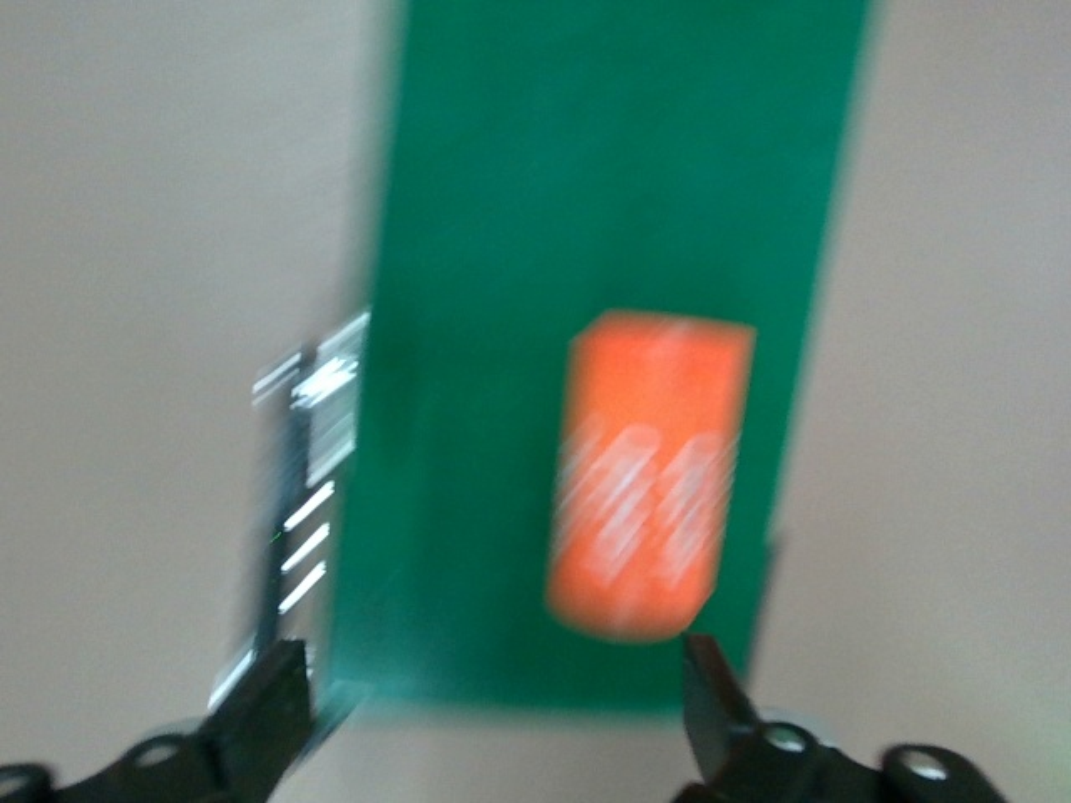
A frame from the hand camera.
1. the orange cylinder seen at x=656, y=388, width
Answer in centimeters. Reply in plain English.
The real width of the orange cylinder seen at x=656, y=388 is roughly 5.7 centimeters.
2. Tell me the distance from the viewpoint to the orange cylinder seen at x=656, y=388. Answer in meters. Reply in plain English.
The z-distance from the camera to the orange cylinder seen at x=656, y=388 is 0.197 meters.
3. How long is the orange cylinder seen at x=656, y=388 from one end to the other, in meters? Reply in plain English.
The span of the orange cylinder seen at x=656, y=388 along its longest direction is 0.112 meters.
